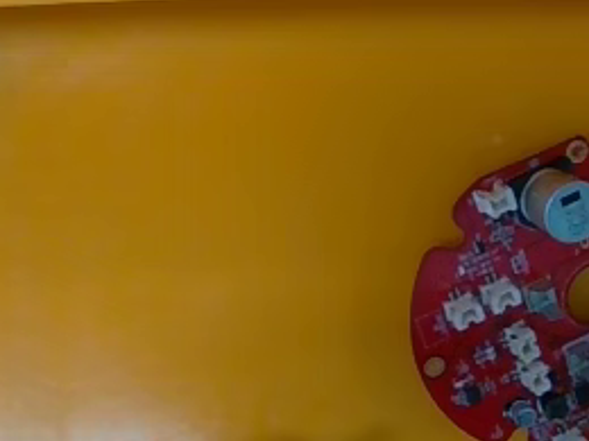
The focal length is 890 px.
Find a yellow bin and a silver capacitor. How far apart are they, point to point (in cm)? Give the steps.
Yellow bin: pixel (96, 39), depth ≈ 23.1 cm
Silver capacitor: pixel (556, 204), depth ≈ 21.8 cm
Offset in the image plane ≈ 12.2 cm
Depth offset = 23.1 - 21.8 = 1.3 cm
Straight-line distance = √(offset in the image plane² + depth offset²) = √(12.2² + 1.3²) = 12.3 cm
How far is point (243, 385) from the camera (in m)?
0.266
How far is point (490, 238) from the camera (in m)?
0.236
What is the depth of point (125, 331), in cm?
26.0
